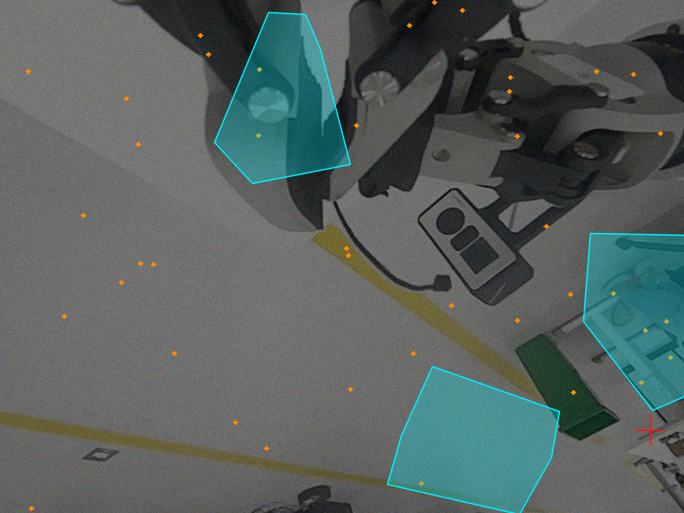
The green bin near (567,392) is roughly 0.23 m across.
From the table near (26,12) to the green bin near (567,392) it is 2.56 m.
